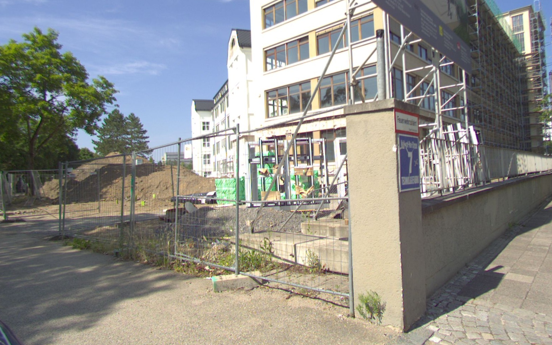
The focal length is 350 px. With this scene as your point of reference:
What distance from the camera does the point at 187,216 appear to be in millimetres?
10306

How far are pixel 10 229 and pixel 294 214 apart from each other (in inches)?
405

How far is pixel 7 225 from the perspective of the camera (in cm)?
1380

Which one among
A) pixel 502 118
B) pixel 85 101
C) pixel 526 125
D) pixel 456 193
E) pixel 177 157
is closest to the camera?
pixel 456 193

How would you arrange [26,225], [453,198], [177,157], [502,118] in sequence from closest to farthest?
[453,198], [177,157], [26,225], [502,118]

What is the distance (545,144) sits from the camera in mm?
60231

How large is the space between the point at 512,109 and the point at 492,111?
51.2 ft

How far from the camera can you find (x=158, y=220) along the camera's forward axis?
43.9ft

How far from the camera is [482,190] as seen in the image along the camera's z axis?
529 centimetres

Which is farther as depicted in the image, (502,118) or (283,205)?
(502,118)

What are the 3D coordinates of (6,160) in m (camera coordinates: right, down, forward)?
(-39.49, -1.80, 52.69)

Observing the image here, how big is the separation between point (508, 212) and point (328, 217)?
5.28 m

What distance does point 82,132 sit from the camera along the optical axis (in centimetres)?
2694

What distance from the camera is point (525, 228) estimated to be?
7.45 meters

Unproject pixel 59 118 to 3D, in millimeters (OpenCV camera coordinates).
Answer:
(-15991, -3871, 26389)

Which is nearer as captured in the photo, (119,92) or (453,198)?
(453,198)

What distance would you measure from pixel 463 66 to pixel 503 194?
2.65 metres

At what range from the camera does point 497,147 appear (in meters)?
7.32

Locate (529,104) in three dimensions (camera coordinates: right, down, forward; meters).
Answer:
(44.86, -11.76, 61.51)

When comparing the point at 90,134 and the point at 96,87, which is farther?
the point at 96,87

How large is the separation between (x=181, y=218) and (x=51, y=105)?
22186 mm

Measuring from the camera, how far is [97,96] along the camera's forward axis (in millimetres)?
25642

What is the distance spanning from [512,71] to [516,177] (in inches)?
2665
